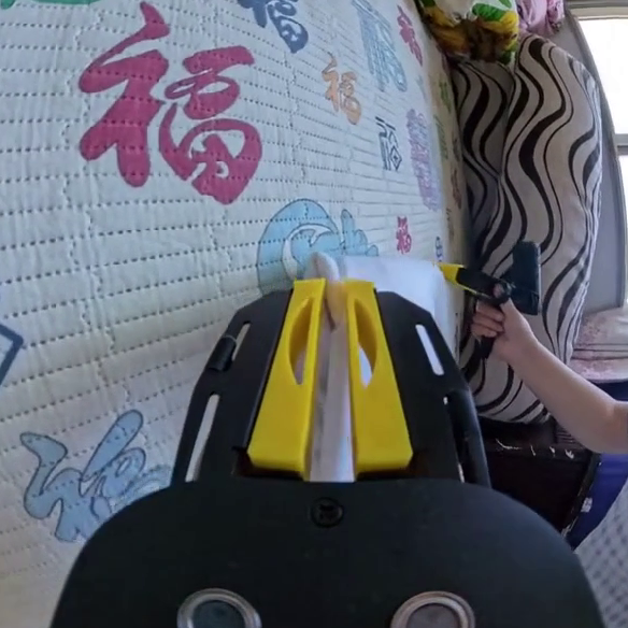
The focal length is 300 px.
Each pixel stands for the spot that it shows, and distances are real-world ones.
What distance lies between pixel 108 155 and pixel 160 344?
0.310ft

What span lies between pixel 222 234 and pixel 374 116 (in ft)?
0.84

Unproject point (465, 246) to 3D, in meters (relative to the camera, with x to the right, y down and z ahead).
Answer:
(0.391, -0.167, 0.706)

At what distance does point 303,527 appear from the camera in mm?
49

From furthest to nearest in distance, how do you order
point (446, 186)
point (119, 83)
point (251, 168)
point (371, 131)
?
point (446, 186) > point (371, 131) > point (251, 168) > point (119, 83)

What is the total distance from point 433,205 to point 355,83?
0.27 m

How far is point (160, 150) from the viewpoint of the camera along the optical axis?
0.13 meters

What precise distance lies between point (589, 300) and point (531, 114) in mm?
767

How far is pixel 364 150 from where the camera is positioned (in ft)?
0.92

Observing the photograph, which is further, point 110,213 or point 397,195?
point 397,195

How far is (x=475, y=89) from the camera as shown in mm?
657

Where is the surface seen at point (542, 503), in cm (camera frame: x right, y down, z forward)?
(56.3, 51.2, 55.5)

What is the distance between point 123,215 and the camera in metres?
0.12

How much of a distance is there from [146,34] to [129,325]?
0.500ft

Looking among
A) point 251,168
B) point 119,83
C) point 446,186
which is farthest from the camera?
point 446,186

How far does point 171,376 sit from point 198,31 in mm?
200

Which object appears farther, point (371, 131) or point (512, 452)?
point (512, 452)

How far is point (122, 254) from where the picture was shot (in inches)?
4.86

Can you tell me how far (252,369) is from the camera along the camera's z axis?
86 mm

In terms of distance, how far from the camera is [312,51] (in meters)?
0.20

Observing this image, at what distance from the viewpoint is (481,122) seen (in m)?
0.68

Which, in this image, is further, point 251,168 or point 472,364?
point 472,364

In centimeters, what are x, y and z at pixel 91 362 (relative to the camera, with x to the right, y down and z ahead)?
(-10.0, 2.5, 11.7)
